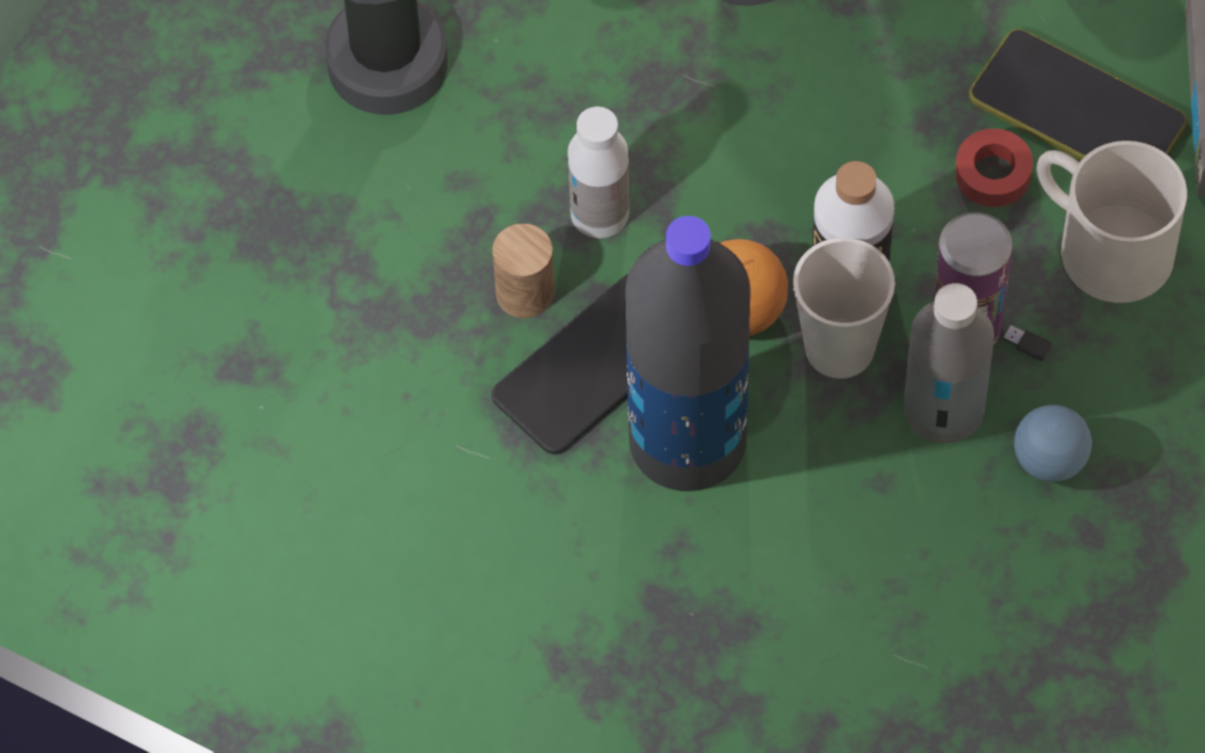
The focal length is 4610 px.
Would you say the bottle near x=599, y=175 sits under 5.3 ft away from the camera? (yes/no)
no
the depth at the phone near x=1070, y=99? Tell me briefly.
The camera sees the phone near x=1070, y=99 at a depth of 11.7 ft.
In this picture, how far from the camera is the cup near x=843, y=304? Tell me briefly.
The estimated depth of the cup near x=843, y=304 from the camera is 11.4 ft.
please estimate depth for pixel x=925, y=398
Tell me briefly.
Pixel x=925, y=398 lies at roughly 11.1 ft from the camera.
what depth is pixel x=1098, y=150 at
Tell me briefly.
Measured from the camera, pixel x=1098, y=150 is 11.3 ft away.
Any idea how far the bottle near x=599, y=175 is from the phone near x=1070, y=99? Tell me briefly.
The bottle near x=599, y=175 and the phone near x=1070, y=99 sit about 1.3 ft from each other.
